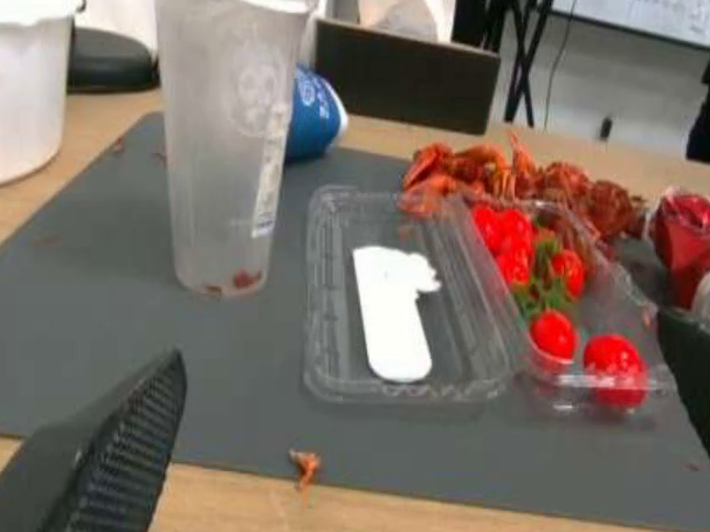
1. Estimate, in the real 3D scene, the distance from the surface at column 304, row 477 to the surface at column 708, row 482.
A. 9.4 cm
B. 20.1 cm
B
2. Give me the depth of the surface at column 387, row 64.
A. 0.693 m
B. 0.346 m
A
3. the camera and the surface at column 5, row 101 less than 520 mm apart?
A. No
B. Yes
B
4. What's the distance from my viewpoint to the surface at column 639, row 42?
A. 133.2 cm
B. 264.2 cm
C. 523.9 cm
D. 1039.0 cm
B
